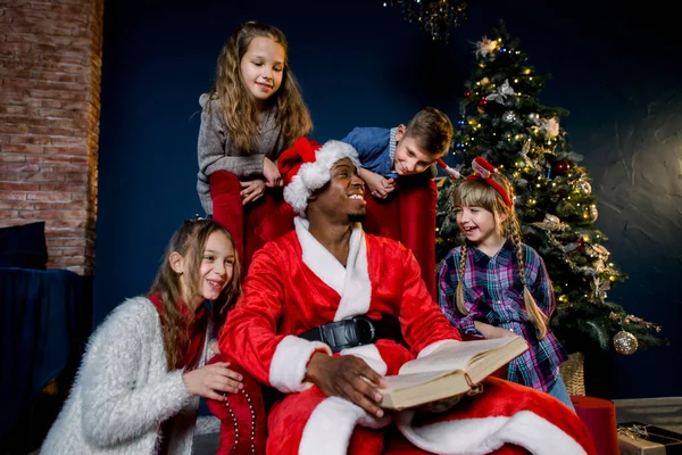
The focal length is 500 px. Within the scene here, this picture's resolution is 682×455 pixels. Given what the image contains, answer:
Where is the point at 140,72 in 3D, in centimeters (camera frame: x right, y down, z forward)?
(-179, -138, 447)

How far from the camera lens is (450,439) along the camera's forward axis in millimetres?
1454

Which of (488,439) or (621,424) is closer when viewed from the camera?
(488,439)

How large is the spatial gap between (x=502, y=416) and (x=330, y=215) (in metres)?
1.03

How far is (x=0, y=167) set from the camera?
4070 mm

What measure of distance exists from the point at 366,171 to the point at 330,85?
8.40ft

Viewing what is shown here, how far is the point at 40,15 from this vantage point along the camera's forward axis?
4.19 m

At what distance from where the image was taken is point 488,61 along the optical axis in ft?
13.6

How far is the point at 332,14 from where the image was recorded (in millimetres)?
4910

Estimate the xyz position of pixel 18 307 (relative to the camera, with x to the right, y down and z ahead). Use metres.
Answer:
(-2.04, 0.51, 3.17)

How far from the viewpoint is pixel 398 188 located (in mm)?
2594

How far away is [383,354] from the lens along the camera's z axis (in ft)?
5.95

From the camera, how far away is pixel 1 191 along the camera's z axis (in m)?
4.05

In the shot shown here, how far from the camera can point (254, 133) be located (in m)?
2.63

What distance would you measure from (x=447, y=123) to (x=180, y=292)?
1.48 m

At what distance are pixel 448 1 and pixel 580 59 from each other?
180cm

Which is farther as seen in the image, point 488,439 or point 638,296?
point 638,296

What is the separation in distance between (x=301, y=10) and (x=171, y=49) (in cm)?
129

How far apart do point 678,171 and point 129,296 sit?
558cm

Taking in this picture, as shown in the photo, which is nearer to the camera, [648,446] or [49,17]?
[648,446]

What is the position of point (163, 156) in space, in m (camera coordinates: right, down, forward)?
(-1.57, -0.63, 4.43)

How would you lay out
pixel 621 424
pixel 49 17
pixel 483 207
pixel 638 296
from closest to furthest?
pixel 483 207 < pixel 621 424 < pixel 49 17 < pixel 638 296

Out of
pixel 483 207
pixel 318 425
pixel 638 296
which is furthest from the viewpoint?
pixel 638 296
